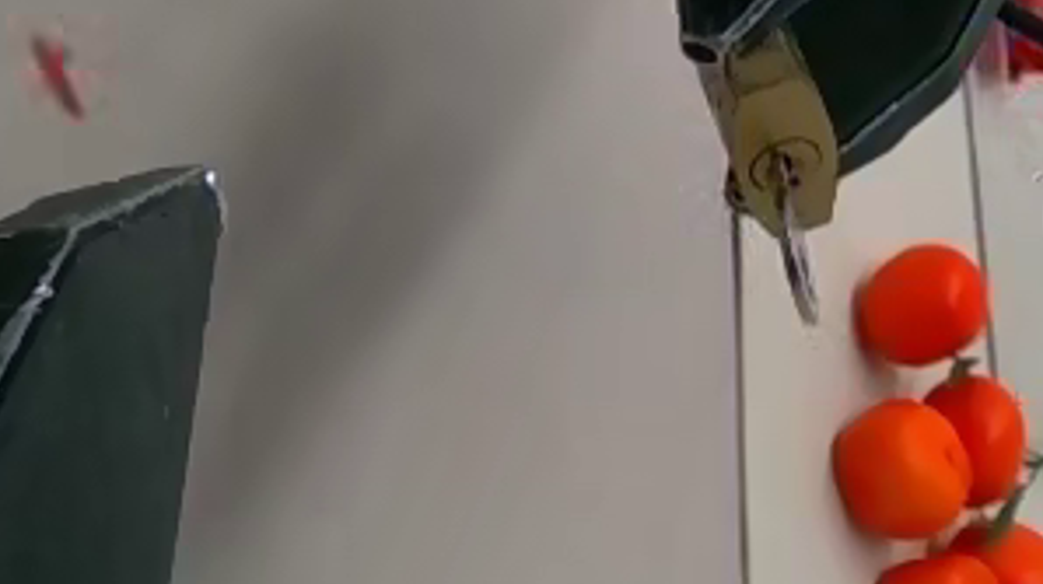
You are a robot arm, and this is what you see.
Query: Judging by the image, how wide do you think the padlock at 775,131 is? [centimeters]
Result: 1.0 cm
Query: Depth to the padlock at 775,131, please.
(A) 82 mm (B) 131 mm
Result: B
